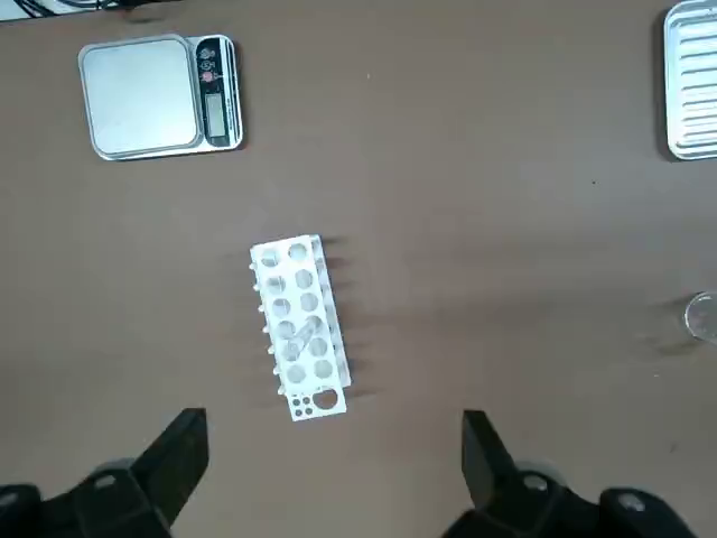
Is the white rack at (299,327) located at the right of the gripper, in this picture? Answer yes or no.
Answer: no
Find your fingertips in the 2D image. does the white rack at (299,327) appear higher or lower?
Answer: higher
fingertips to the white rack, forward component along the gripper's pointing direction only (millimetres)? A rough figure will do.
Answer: 368 mm
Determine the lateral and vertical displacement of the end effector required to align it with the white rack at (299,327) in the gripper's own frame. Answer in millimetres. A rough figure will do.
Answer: 72 mm to the left / 60 mm down
